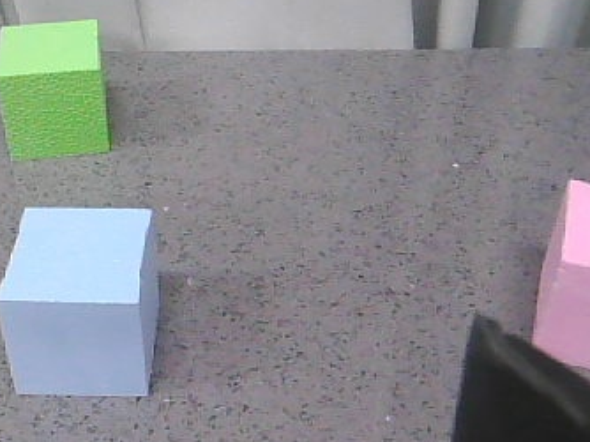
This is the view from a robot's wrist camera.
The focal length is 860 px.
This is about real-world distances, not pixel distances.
Point column 553, row 48 and point column 262, row 322 are 352 mm apart.
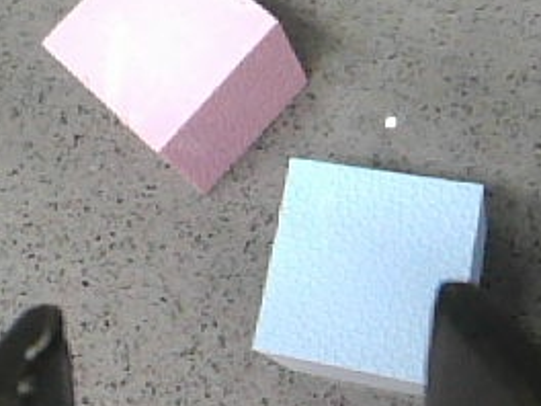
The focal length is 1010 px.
Point column 361, row 48 and point column 146, row 245 are 111 mm apart.
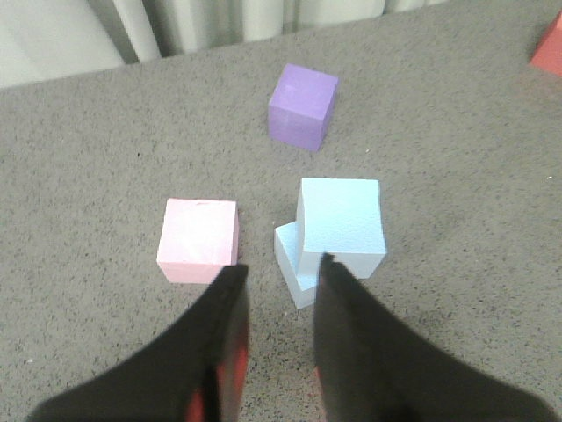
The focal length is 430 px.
Point column 371, row 237 and point column 22, row 199 are 362 mm apart.
